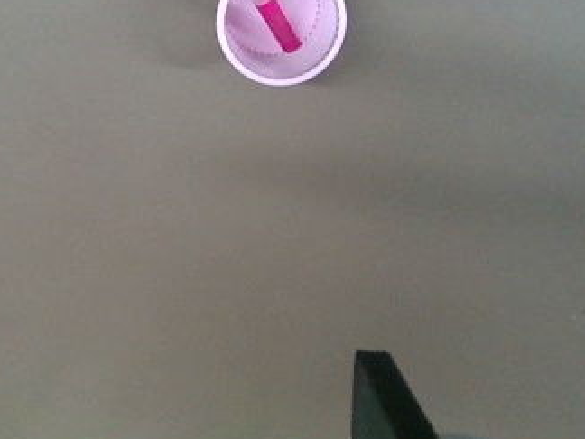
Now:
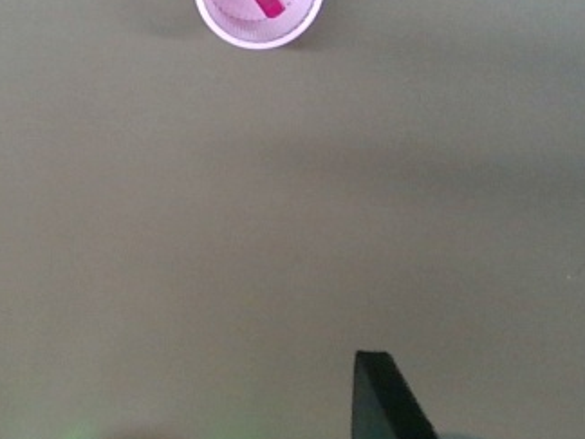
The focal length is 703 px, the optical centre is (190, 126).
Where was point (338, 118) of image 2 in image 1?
[351, 153]
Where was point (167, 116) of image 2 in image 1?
[180, 146]
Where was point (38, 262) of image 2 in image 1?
[45, 288]
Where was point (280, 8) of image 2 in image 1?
[298, 43]
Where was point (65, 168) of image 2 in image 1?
[77, 195]
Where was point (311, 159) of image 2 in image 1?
[322, 193]
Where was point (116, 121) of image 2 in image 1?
[129, 150]
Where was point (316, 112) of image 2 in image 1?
[329, 147]
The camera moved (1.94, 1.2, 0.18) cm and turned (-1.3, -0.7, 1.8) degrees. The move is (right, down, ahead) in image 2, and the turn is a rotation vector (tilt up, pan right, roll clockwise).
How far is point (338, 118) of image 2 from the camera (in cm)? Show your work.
In image 1: (351, 153)
Lens distortion: small
Without the rotation = (351, 153) rotated by (1.3, 0.7, -1.8) degrees = (360, 132)
Disparity in x = 360 − 338 = 22 px
Pixels from centre = 360 − 190 = 170 px
Depth = (focal length × move right − pixels from centre × move ahead) ÷ disparity = (703 × 1.94 − 170 × 0.18) ÷ 22 = (1363.82 − 30.6) ÷ 22 = 1333.22 ÷ 22 = 60.6 cm
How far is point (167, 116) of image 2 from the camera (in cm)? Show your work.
In image 1: (180, 146)
Lens distortion: small
Without the rotation = (180, 146) rotated by (1.3, 0.7, -1.8) degrees = (189, 130)
Disparity in x = 189 − 167 = 22 px
Pixels from centre = 189 − 190 = -1 px
Depth = (focal length × move right − pixels from centre × move ahead) ÷ disparity = (703 × 1.94 − (-1) × 0.18) ÷ 22 = (1363.82 − (-0.18)) ÷ 22 = 1364 ÷ 22 = 62.0 cm
